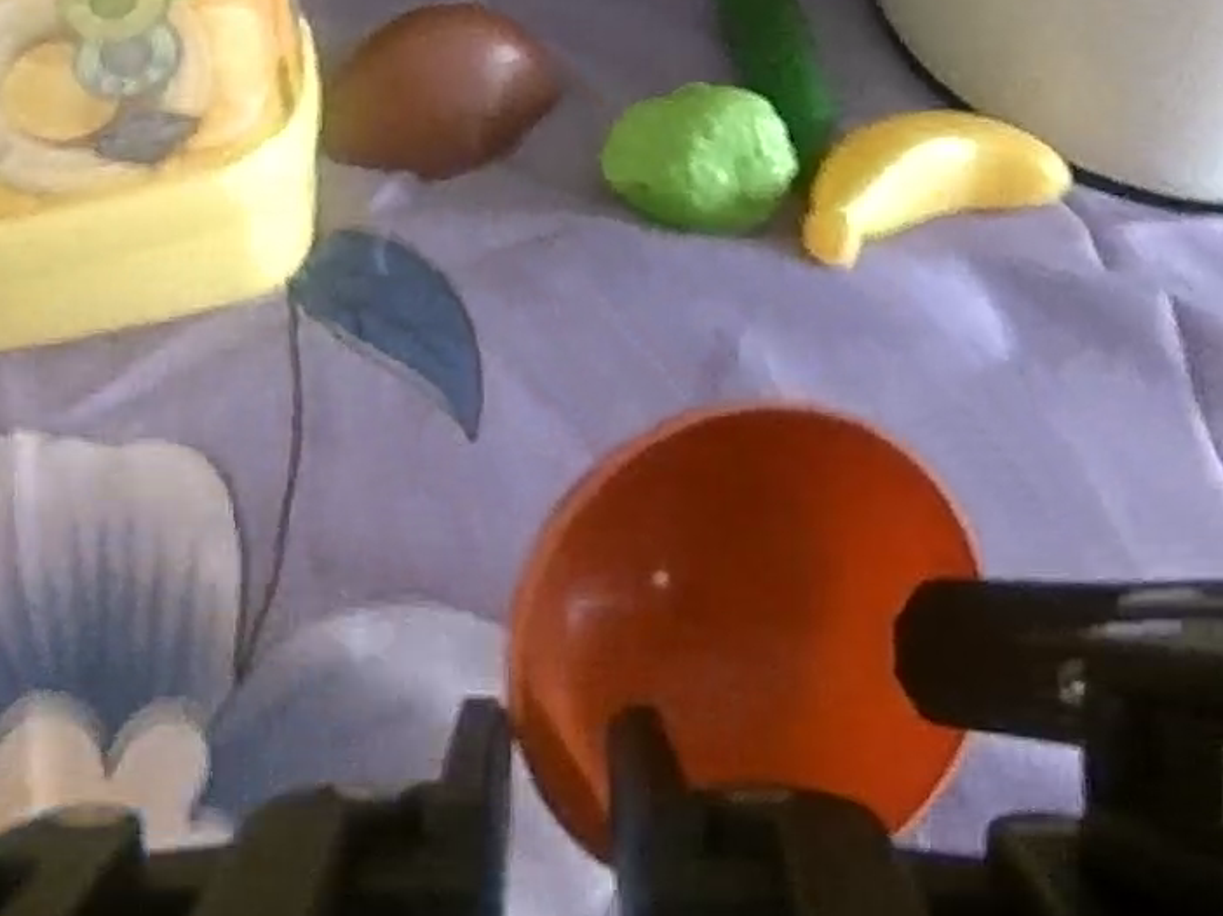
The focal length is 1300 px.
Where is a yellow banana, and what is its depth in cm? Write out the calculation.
Pixel: (934, 175)
Endpoints: (908, 114), (940, 219)
Apparent size = √((940 − 908)² + (219 − 114)²) = 110 px
Physical size ≈ 2.4 cm
Depth = focal length × physical size / apparent size = 1300 × 2.4 / 110 = 28.4 cm
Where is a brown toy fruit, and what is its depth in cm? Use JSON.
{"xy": [446, 87], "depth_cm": 27.7}
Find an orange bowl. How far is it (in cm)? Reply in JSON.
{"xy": [734, 627], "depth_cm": 16.3}
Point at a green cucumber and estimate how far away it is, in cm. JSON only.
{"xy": [777, 35], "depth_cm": 29.6}
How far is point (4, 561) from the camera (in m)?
0.226
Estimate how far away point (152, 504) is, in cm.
23.5
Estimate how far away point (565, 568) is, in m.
0.157
